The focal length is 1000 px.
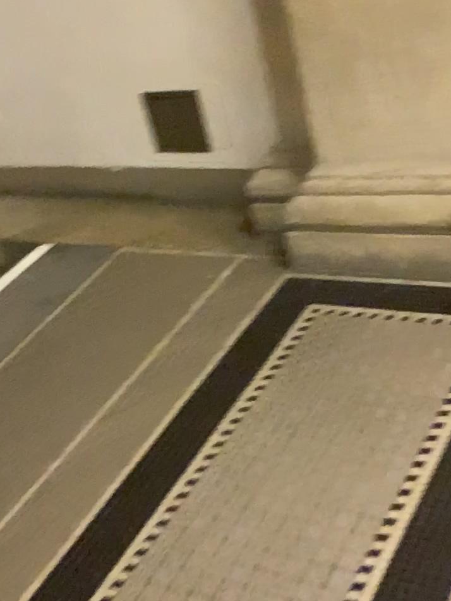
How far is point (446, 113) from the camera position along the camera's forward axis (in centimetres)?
237

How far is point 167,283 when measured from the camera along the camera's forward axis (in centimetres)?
285

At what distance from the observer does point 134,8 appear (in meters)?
2.94

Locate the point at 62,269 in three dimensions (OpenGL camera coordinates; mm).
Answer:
(-503, 97, -3072)

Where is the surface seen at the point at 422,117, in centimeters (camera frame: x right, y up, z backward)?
(47, 44, -240)

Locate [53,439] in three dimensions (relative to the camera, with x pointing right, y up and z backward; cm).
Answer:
(-40, -32, -232)

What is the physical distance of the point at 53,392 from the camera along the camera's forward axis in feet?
8.19

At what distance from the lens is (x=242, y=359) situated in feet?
7.92

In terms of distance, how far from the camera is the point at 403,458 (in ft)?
6.60

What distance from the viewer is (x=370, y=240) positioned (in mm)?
2555

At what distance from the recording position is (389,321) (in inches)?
95.9

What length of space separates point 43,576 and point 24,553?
3.6 inches

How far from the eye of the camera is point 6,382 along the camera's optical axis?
8.51ft
